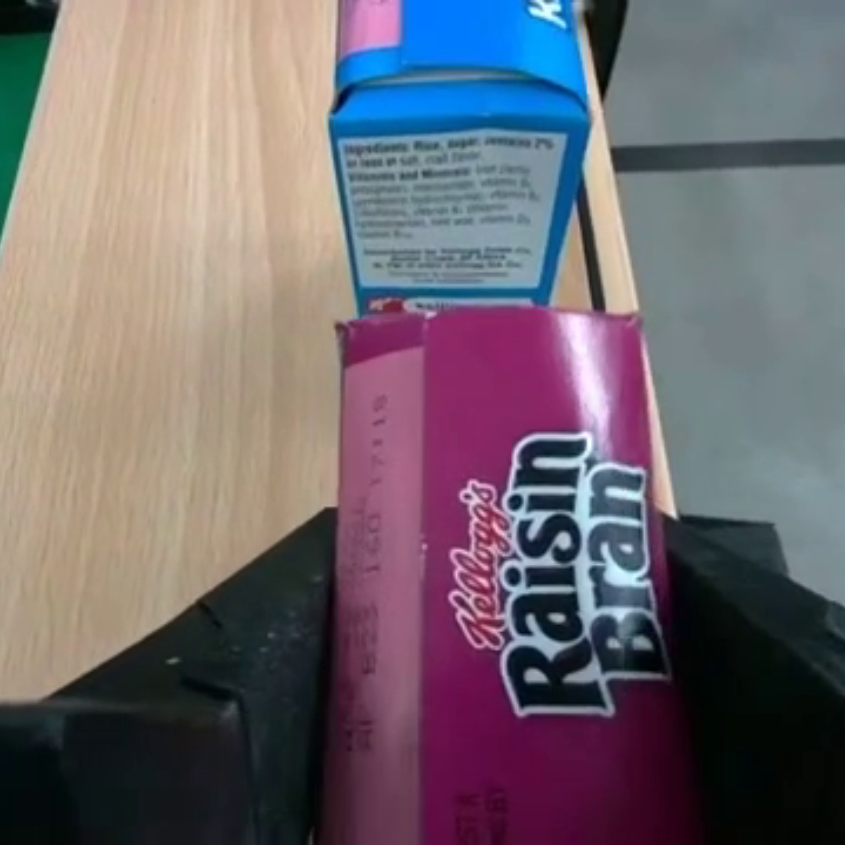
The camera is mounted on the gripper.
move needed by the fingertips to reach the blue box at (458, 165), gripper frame Left 0.6cm / up 5.0cm / forward 3.6cm.
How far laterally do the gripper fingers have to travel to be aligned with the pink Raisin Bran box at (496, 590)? Left 0.4cm.
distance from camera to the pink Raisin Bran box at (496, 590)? 7.9cm.
